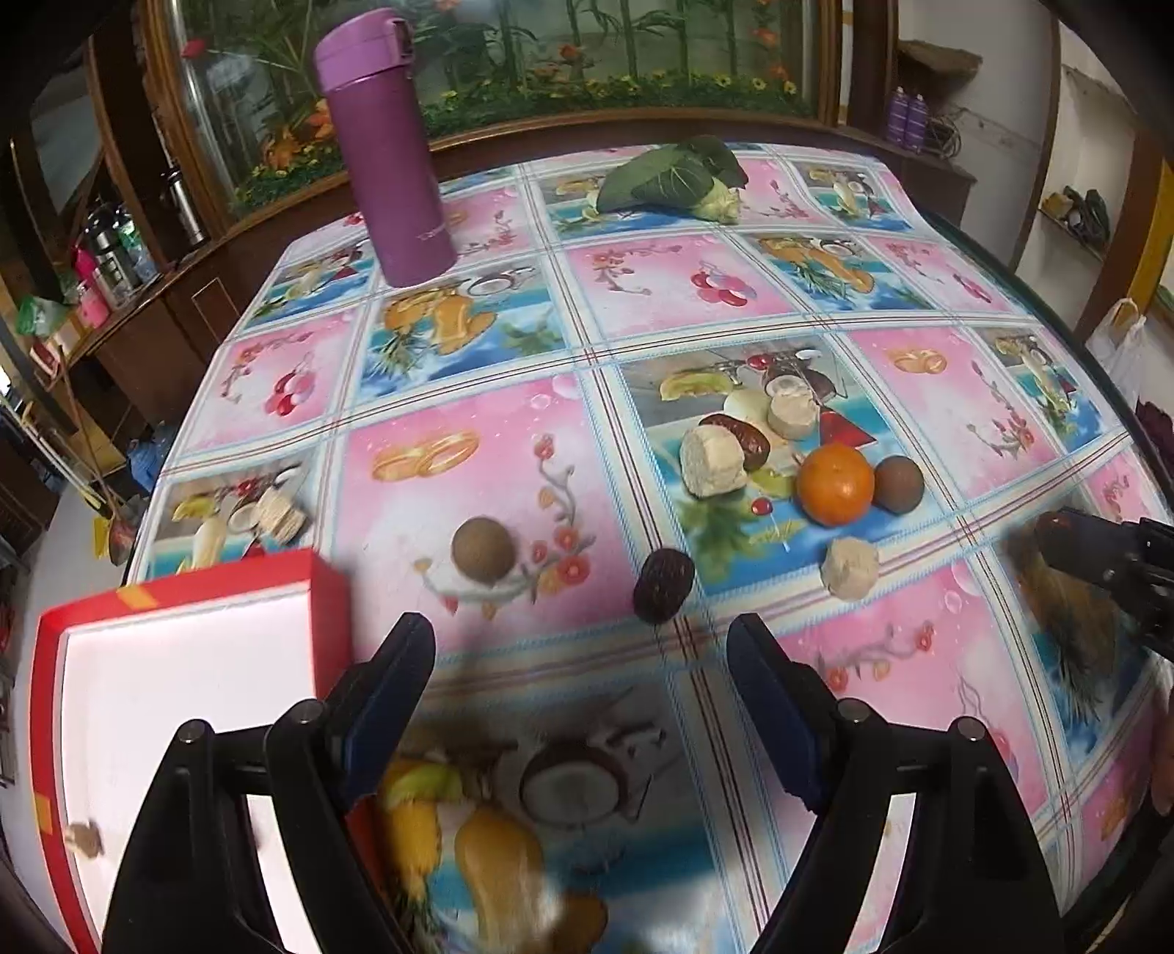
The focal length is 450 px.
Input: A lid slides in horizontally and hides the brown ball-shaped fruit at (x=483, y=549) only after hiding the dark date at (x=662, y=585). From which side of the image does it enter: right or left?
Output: right
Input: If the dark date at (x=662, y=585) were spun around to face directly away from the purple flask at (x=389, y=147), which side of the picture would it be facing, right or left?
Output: right
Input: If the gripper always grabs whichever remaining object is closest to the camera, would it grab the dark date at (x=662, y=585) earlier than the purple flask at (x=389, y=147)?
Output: yes
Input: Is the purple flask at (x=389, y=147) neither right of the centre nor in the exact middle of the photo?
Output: yes
